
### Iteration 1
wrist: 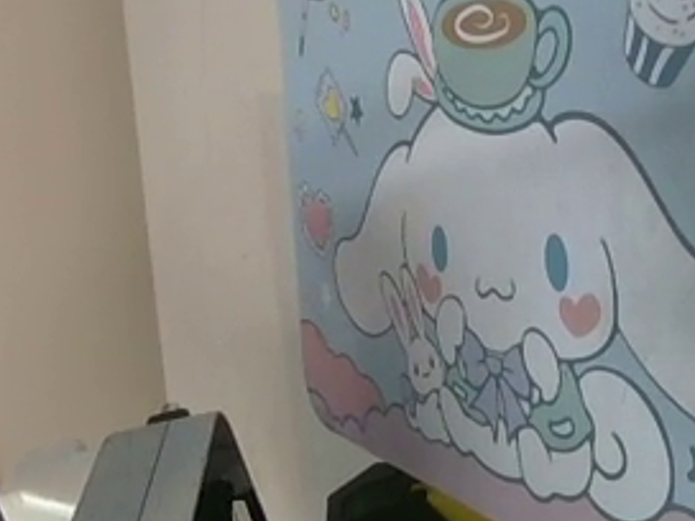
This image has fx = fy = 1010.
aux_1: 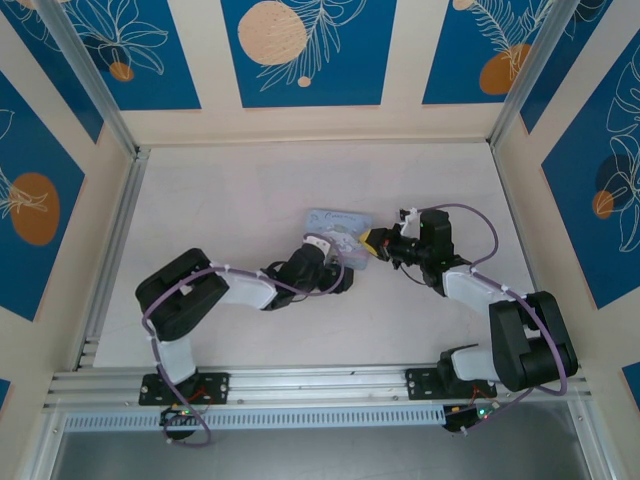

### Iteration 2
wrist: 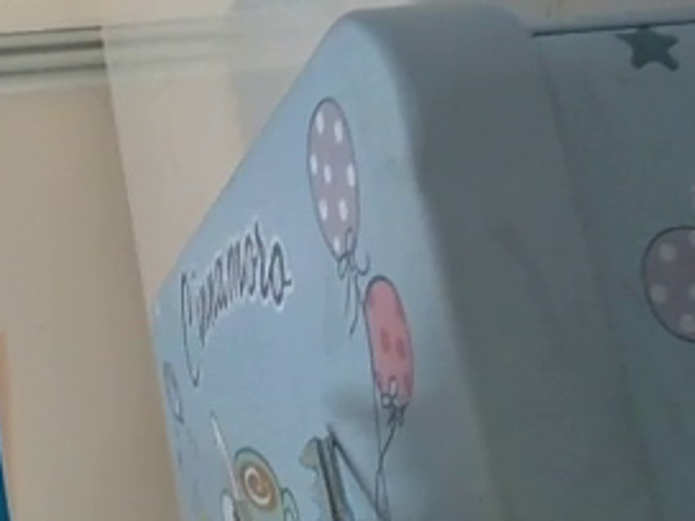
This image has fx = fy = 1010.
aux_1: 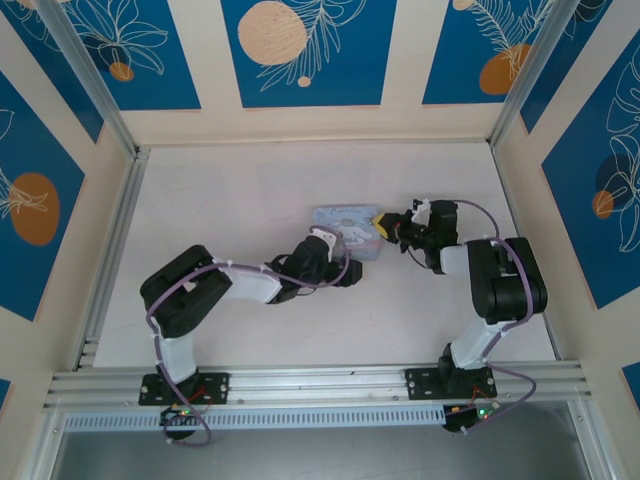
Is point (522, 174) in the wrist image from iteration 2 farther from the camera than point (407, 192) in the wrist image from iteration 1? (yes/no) no
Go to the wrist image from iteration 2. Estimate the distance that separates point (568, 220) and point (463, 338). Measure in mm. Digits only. 16
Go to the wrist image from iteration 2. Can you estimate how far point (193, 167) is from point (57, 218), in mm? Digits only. 349
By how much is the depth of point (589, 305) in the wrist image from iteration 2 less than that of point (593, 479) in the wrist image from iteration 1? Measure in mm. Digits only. 49
